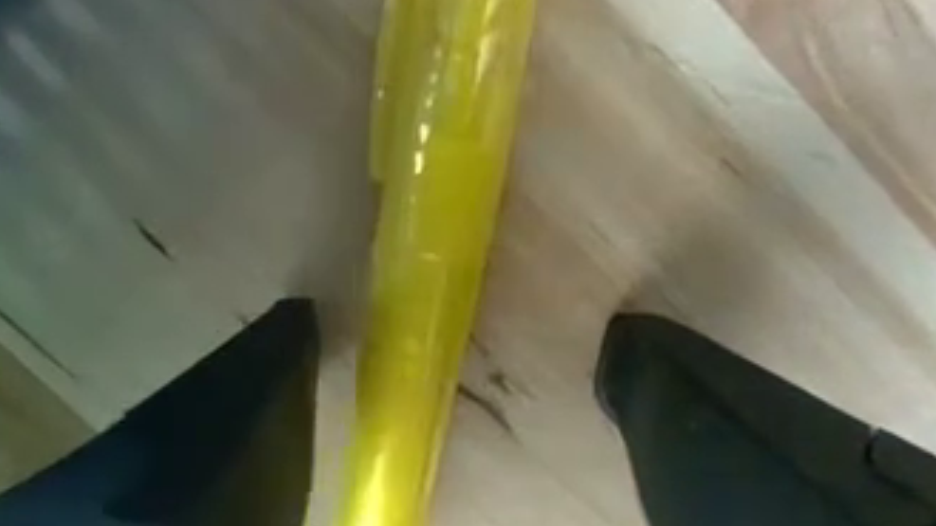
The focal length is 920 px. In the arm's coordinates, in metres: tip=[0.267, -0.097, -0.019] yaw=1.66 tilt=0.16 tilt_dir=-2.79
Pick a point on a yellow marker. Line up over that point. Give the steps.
Yellow marker: pixel (431, 243)
Spot straight below the gripper: (493, 347)
Error right in the picture: about -0.008 m
Error up in the picture: about 0.016 m
Picture right, in the arm's axes = (cos(yaw), sin(yaw)) = (cos(1.66), sin(1.66)) = (-0.089, 0.996)
Picture up, in the arm's axes = (-sin(yaw), cos(yaw)) = (-0.996, -0.089)
Move = error right * picture right + error up * picture up = -0.008 * (-0.089, 0.996) + 0.016 * (-0.996, -0.089) = (-0.015, -0.009) m
Target = tip + move = (0.267, -0.097) + (-0.015, -0.009) = (0.252, -0.106) m
Length of the move = sqrt((-0.015)^2 + (-0.009)^2) = 0.017 m
Lined up before moving (within 0.02 m)? 0.017 < 0.02, so yes
